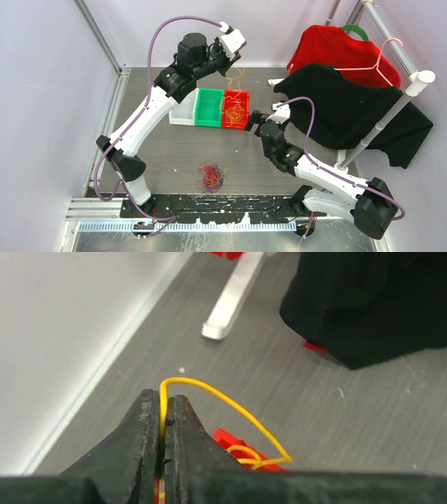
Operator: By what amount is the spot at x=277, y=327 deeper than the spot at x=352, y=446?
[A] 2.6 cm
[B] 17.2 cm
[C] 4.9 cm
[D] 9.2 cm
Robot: D
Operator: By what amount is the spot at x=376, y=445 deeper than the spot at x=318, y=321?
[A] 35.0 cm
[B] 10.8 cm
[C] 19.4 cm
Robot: B
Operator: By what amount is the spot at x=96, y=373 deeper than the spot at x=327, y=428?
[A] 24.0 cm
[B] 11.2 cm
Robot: B
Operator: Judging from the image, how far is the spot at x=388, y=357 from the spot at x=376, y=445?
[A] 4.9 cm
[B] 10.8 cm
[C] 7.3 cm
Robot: B
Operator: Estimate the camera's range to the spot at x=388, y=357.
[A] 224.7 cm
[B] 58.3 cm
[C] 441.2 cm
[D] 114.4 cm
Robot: B
